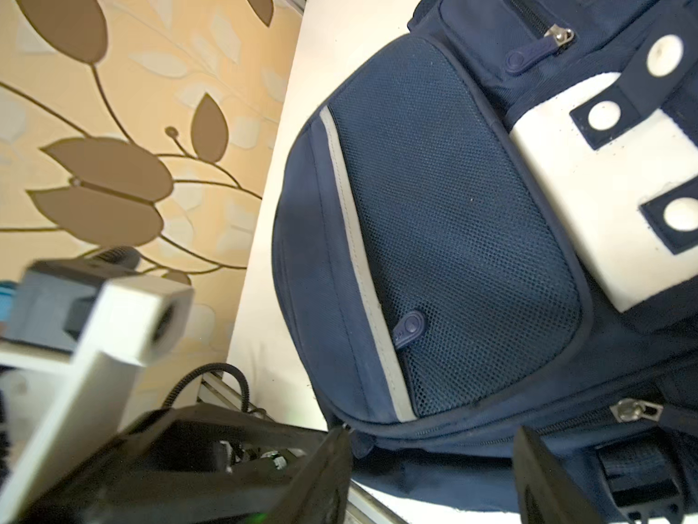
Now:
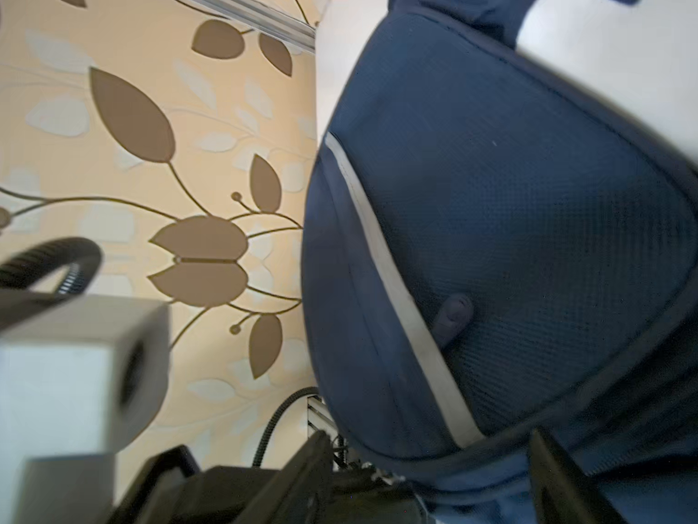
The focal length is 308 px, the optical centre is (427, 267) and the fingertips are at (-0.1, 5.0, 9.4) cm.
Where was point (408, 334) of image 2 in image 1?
[372, 330]
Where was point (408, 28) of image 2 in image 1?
[429, 60]
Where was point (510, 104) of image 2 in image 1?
[491, 175]
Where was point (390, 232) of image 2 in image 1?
[369, 236]
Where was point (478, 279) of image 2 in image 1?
[431, 305]
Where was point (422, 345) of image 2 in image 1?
[382, 342]
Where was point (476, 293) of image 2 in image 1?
[428, 316]
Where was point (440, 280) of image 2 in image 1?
[402, 294]
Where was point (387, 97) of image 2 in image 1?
[393, 109]
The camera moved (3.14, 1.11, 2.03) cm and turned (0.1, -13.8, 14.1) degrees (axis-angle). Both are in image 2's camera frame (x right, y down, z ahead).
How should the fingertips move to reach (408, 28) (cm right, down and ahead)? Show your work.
Same point in image 1: (429, 60)
Lens distortion: small
With the camera's turn undone = (429, 60) rotated by (-0.1, 13.8, -14.1) degrees = (452, 55)
Parallax in x = 452 − 408 = 44 px
Pixels from centre = 452 − 427 = 25 px
Depth = (focal length × move right − pixels from centre × move ahead) / parallax = (308 × 3.14 − 25 × 2.03) / 44 = (967.12 − 50.75) / 44 = 916.37 / 44 = 20.8 cm
Right of the camera ≈ -1.3 cm
Down from the camera ≈ -15.1 cm
From the fingertips = (right, down, depth) − fingertips = (-1.3, -15.1, 20.8) − (-0.1, 5.0, 9.4) = (-1.2, -20.1, 11.4) cm
Between the fingers? no
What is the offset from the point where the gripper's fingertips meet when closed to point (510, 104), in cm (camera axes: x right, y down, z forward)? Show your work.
Same point in image 1: (491, 175)
Lens distortion: small
With the camera's turn undone = (491, 175) rotated by (-0.1, 13.8, -14.1) degrees = (546, 145)
Parallax in y = 145 − 104 = 41 px
Pixels from centre = 145 − 267 = -122 px
Depth = (focal length × move down − pixels from centre × move ahead) / parallax = (308 × 1.11 − (-122) × 2.03) / 41 = (341.88 − (-247.66)) / 41 = 589.54 / 41 = 14.4 cm
Right of the camera ≈ 3.9 cm
Down from the camera ≈ -7.1 cm
From the fingertips = (right, down, depth) − fingertips = (3.9, -7.1, 14.4) − (-0.1, 5.0, 9.4) = (4.0, -12.1, 5.0) cm
Between the fingers? no
